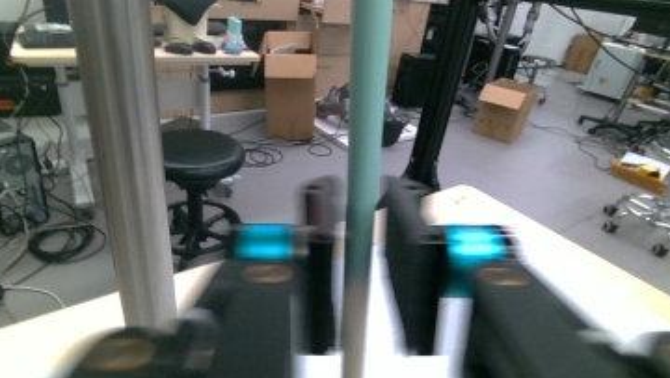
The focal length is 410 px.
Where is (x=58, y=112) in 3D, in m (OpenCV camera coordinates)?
(-1.667, -0.460, 2.362)

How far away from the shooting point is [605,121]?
11.574 ft

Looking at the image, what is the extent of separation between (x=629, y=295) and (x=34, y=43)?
1702mm

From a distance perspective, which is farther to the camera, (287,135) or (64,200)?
(287,135)

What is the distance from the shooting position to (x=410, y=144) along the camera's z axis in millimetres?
2833

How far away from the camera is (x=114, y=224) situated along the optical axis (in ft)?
0.44

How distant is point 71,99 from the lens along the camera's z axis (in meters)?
1.66

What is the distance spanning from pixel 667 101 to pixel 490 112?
2.38 metres

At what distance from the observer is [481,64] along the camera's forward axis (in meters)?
3.94

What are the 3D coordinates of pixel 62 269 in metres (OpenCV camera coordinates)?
(-0.947, 0.278, 1.358)

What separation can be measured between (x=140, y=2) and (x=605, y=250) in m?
2.26

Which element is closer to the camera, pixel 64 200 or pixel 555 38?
pixel 64 200

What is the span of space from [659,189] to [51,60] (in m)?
3.10

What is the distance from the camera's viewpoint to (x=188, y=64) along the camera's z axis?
1.42 m

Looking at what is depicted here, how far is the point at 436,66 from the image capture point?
4.683ft

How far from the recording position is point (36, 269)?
52.75 inches

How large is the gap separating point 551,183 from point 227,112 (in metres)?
2.13

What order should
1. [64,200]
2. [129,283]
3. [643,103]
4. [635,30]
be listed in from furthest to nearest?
[643,103], [635,30], [64,200], [129,283]

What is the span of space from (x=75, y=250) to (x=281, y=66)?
1.32 m

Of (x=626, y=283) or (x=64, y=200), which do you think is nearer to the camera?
(x=626, y=283)

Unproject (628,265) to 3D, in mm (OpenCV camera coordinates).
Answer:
(1304, 340, 1831)

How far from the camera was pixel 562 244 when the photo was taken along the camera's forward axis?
66.9 centimetres

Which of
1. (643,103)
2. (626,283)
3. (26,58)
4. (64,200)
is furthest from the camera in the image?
(643,103)
